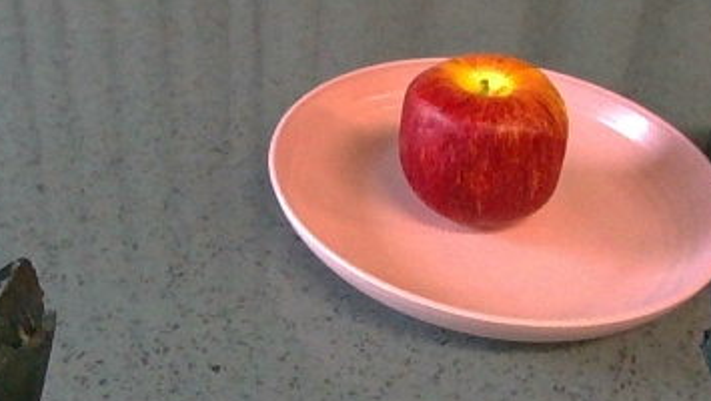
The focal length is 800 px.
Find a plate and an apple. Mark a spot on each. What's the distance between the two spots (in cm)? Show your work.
Plate: pixel (633, 235), depth ≈ 33.6 cm
Apple: pixel (481, 119), depth ≈ 30.5 cm
Difference in the image plane ≈ 8.8 cm
Depth difference = 33.6 − 30.5 = 3.1 cm
Straight-line distance = √(difference in the image plane² + depth difference²) = √(8.8² + 3.1²) = 9.3 cm
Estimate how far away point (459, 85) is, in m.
0.32
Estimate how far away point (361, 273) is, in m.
0.28
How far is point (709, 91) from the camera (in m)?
0.47
